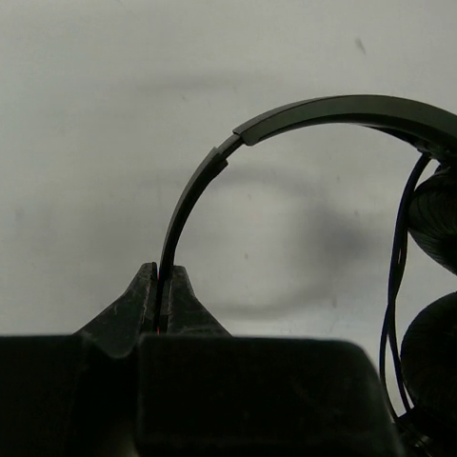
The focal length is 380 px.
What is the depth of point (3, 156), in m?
0.274
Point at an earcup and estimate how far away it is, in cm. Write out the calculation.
Position in the image: (446, 351)
Opposite edges: (446, 296), (446, 424)
Size in pixels = 424 - 296 = 128 px
True size: about 5.3 cm
Depth = focal length * true size / size in pixels = 380 * 5.3 / 128 = 15.7 cm
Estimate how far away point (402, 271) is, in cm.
24.2
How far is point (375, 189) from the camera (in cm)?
24.6
